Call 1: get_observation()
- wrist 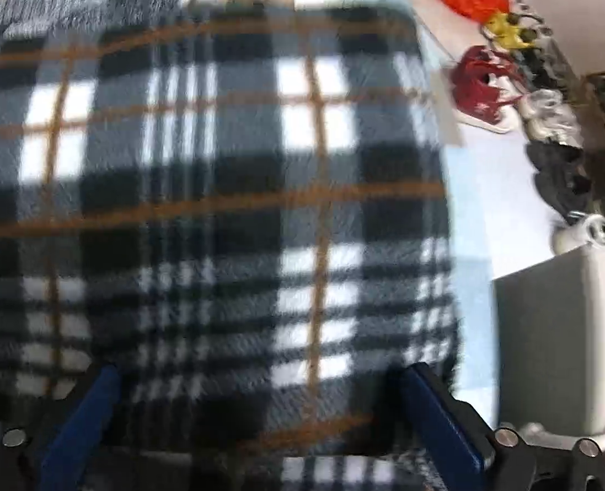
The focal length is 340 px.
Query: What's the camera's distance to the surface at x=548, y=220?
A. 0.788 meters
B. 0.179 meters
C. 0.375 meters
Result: A. 0.788 meters
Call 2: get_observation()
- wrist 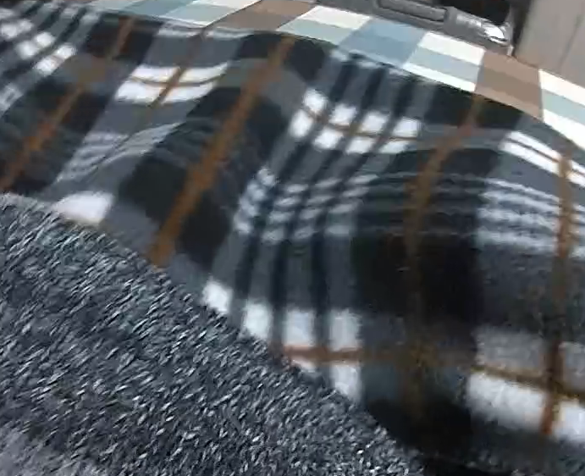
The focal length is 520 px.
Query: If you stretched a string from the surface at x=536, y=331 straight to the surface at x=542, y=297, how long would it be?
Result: 0.008 meters
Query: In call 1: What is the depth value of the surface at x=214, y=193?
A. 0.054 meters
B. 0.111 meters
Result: B. 0.111 meters
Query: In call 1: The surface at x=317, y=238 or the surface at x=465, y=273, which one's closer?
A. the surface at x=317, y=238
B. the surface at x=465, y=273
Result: A. the surface at x=317, y=238
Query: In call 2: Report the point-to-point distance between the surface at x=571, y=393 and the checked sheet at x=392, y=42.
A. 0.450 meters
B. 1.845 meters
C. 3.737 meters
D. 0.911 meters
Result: A. 0.450 meters
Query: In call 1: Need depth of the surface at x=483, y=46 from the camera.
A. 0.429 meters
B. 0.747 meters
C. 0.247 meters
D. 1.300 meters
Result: B. 0.747 meters
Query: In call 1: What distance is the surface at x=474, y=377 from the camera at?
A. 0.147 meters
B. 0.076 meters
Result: A. 0.147 meters
